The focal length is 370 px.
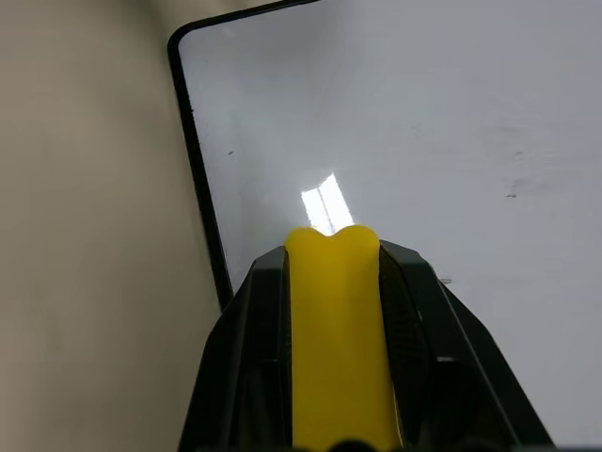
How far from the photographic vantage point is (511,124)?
0.13 m

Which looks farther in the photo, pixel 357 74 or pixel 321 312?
pixel 357 74

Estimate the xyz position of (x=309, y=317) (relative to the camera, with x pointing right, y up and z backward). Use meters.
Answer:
(0.003, -0.020, -0.083)

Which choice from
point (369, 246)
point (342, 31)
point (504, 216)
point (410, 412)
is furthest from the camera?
point (342, 31)

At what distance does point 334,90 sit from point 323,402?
10.7 centimetres

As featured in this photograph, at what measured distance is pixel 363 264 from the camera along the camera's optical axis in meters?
0.09

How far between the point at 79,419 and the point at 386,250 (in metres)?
0.08

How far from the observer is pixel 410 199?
121mm

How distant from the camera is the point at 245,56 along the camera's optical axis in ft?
0.47

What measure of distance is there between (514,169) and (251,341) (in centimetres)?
10.8

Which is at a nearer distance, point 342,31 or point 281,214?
point 281,214

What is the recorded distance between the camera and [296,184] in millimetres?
124

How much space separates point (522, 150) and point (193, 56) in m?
0.13

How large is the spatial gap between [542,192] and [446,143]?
0.113ft

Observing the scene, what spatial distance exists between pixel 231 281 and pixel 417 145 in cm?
7.8

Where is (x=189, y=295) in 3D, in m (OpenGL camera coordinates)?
(-0.032, -0.020, -0.110)

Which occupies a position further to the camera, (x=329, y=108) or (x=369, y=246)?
(x=329, y=108)

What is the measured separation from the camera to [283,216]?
119mm

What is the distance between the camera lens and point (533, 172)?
0.404 ft

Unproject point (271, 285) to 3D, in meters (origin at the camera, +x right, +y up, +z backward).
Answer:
(-0.005, -0.012, -0.076)

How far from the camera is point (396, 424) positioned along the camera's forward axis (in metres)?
0.07

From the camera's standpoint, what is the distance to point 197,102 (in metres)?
0.14

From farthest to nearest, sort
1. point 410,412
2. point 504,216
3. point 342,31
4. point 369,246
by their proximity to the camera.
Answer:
point 342,31 → point 504,216 → point 369,246 → point 410,412
